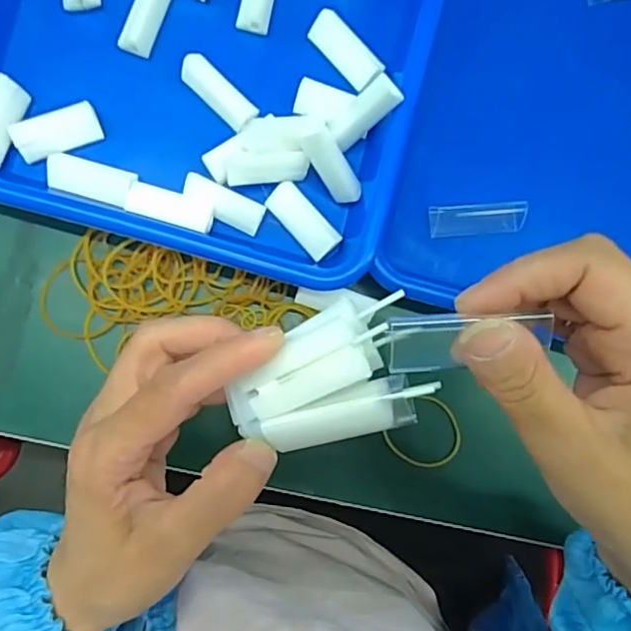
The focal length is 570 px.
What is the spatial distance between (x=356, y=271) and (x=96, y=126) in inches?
6.57

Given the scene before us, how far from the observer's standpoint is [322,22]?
0.344 m

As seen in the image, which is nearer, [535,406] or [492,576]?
[535,406]

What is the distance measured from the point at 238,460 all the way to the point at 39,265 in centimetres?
19.3

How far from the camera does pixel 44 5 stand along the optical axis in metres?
0.335

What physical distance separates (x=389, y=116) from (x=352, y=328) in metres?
0.177

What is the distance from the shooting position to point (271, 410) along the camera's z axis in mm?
207

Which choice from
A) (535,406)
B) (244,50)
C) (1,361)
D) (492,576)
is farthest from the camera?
(492,576)

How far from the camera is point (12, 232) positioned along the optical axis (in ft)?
1.057

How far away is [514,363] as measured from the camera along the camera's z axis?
0.575ft

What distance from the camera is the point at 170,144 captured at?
33.4cm

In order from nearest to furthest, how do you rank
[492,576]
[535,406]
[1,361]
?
1. [535,406]
2. [1,361]
3. [492,576]

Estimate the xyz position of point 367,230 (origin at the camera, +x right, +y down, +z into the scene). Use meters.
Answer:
(0.028, -0.045, 0.319)

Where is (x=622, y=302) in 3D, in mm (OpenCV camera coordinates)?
(91, -3, 173)

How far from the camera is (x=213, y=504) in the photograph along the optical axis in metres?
0.202

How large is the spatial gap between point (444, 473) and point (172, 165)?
0.240m

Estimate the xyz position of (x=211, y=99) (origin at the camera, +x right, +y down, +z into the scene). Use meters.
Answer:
(-0.060, -0.121, 0.333)

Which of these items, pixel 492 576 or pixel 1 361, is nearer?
pixel 1 361

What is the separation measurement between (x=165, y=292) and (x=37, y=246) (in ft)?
0.250

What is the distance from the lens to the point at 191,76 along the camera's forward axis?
0.329 m

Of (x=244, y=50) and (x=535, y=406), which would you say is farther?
(x=244, y=50)

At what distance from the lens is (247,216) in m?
0.332

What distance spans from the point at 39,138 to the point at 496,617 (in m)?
0.463
